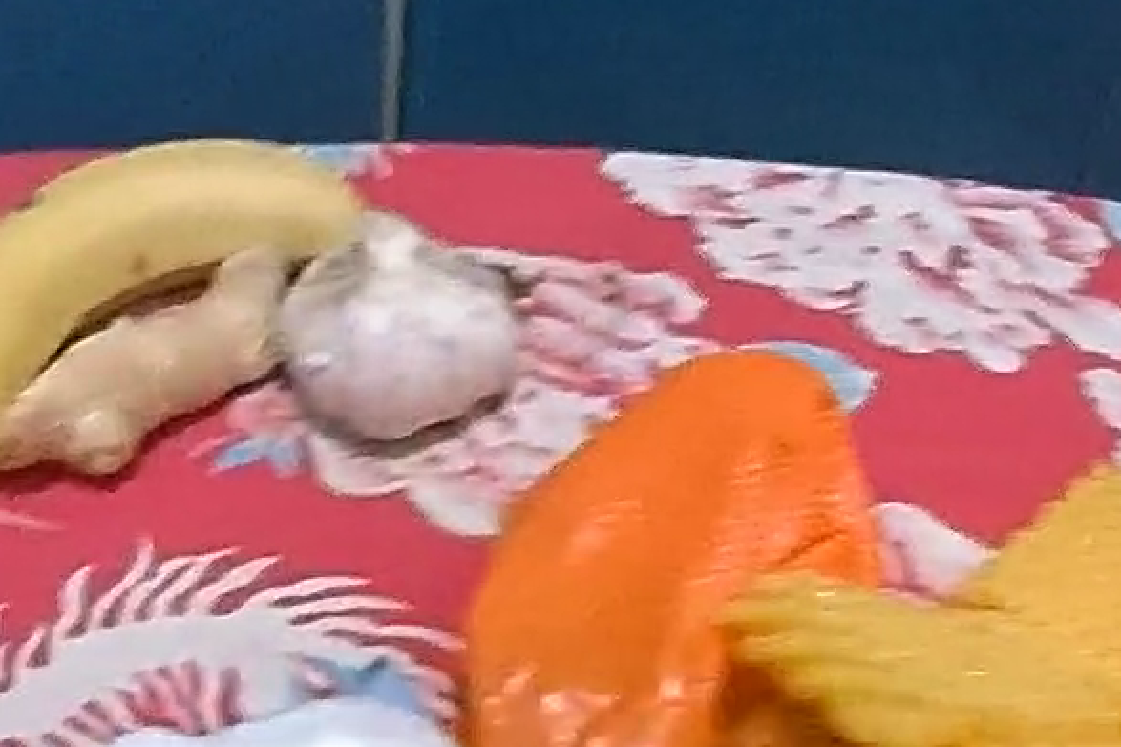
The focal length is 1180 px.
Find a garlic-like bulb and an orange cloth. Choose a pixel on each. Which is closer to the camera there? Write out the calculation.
Garlic-like bulb: pixel (398, 333), depth ≈ 25.6 cm
Orange cloth: pixel (726, 480), depth ≈ 21.6 cm
Comparison: 21.6 < 25.6
Closer: orange cloth
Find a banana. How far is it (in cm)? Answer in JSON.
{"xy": [142, 220], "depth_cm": 29.0}
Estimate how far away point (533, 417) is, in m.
0.28
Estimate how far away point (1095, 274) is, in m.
0.35
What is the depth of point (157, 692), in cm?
22.3
